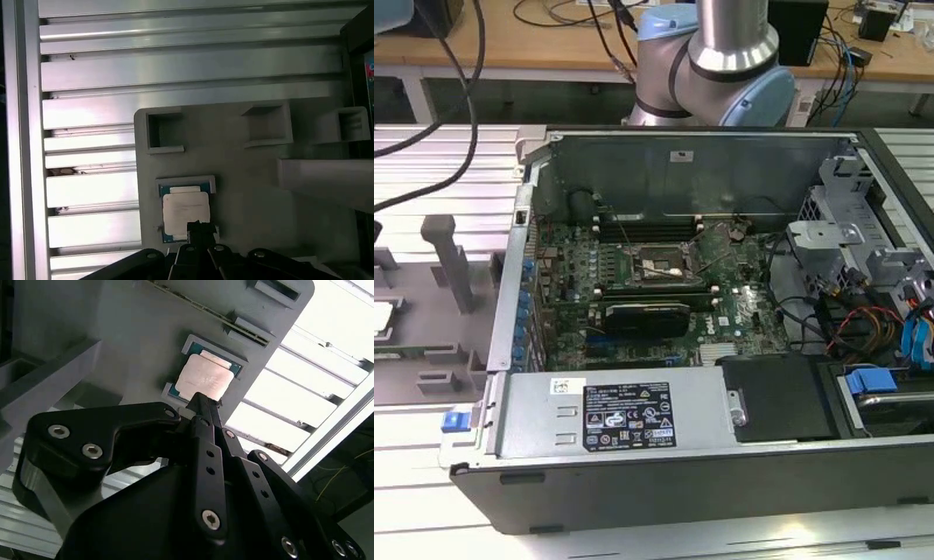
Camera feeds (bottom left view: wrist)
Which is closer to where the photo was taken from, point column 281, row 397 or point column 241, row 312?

Point column 241, row 312 is closer to the camera.

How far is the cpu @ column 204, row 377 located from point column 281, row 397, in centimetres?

I get 8.9 cm.

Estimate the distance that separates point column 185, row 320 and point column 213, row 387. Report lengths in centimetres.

I'd say 6.2 cm.

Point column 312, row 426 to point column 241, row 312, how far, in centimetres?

The distance is about 15.0 cm.

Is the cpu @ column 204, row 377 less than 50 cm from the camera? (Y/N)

Y

